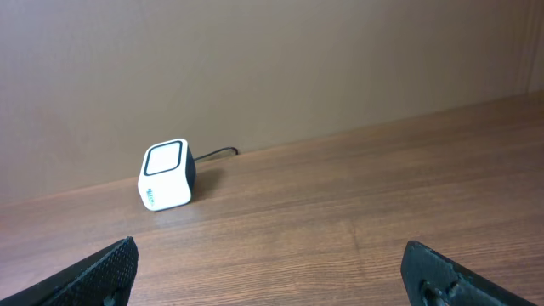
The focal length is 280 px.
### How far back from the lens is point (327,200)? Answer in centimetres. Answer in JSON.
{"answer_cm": 41.7}

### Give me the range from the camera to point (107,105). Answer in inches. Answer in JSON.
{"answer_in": 23.5}

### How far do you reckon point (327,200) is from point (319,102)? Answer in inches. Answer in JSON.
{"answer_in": 9.7}

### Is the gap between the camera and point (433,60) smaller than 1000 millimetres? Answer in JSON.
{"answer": true}

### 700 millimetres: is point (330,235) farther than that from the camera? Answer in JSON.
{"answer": false}

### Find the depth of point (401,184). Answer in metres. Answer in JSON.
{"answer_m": 0.406}

